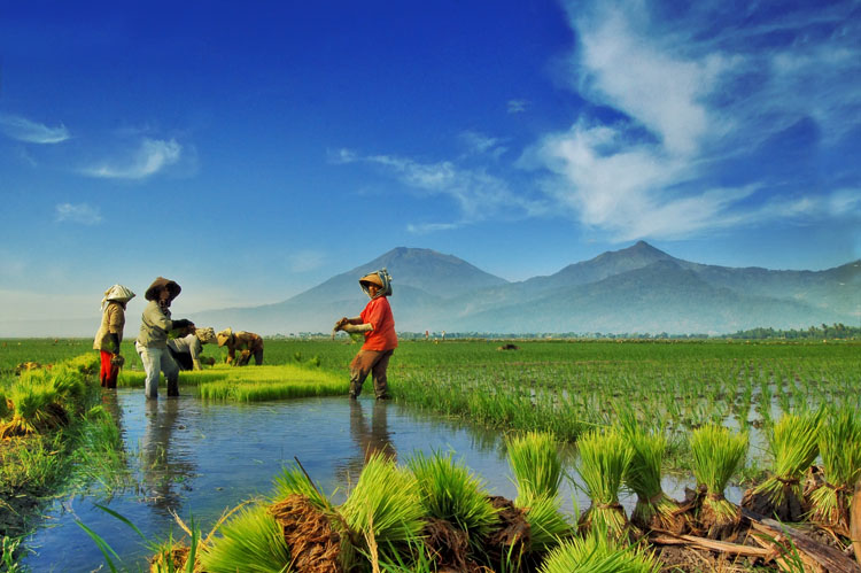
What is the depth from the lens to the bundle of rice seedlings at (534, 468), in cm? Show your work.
Edges: (527, 432), (527, 505)
Real size parallel to the image plane ≈ 32.9 cm
Size in the image = 505 - 432 = 73 px
Focal length ≈ 580 px
Depth = focal length × real size / size in the image = 580 × 32.9 / 73 = 261.4 cm
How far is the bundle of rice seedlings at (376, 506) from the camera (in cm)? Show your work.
Edges: (353, 538), (417, 481)
Real size parallel to the image plane ≈ 26.8 cm
Size in the image = √((417 - 353)² + (538 - 481)²) = 86 px
Depth = focal length × real size / size in the image = 580 × 26.8 / 86 = 180.7 cm
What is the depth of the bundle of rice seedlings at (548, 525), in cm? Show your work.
Edges: (531, 498), (546, 552)
Real size parallel to the image plane ≈ 22.3 cm
Size in the image = √((546 - 531)² + (552 - 498)²) = 56 px
Depth = focal length × real size / size in the image = 580 × 22.3 / 56 = 231.0 cm
